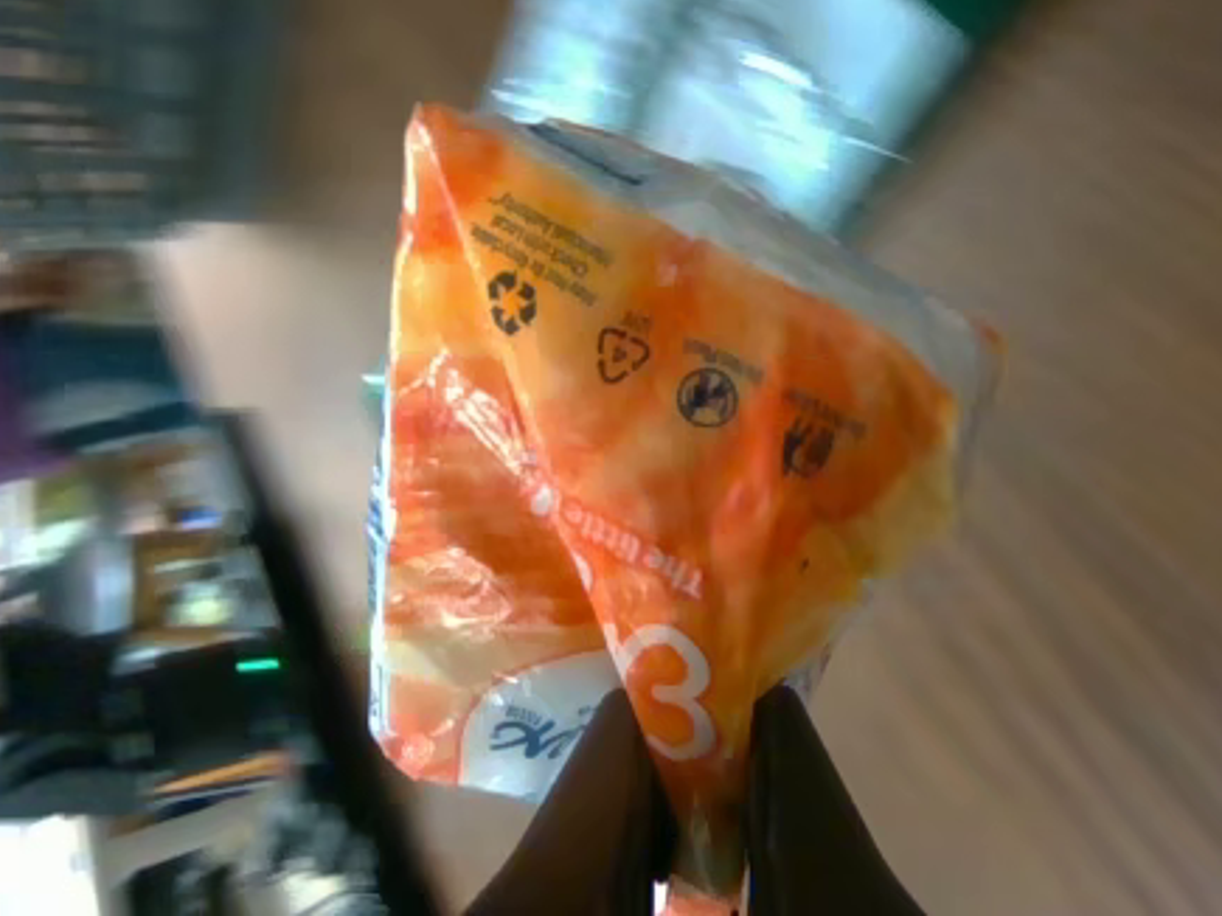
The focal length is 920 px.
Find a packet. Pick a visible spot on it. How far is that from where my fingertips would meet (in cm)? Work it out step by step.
Where the fingertips would meet: pixel (683, 742), depth ≈ 9.5 cm
Packet: pixel (684, 394), depth ≈ 8.1 cm
Forward = object depth − fingertip depth = 8.1 − 9.5 = -1.4 cm
Right of the fingertips ≈ 0.0 cm
Down from the fingertips ≈ -3.6 cm
Distance = √(forward² + right² + down²) = √((-1.4)² + 0.0² + (-3.6)²) = 3.9 cm
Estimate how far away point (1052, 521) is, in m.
0.176
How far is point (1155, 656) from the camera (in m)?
0.162
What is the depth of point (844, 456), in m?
0.082
